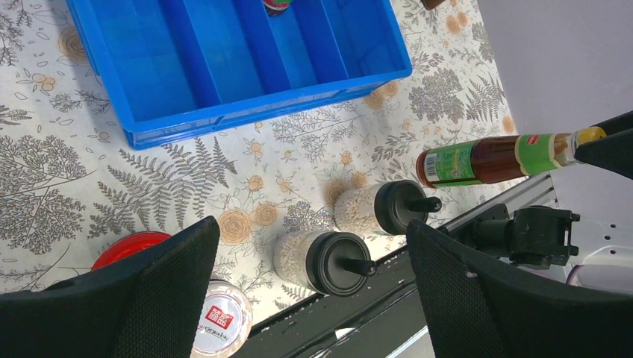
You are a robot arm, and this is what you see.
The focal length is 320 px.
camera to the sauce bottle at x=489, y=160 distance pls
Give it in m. Roughly 0.342 metres.
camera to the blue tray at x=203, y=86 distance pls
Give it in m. Roughly 0.336 metres.
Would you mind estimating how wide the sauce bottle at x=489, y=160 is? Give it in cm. About 4.4 centimetres across.
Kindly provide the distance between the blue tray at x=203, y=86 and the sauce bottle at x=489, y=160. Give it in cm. Best guess: 31.4 centimetres.
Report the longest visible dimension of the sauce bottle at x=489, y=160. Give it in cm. around 16.8 centimetres
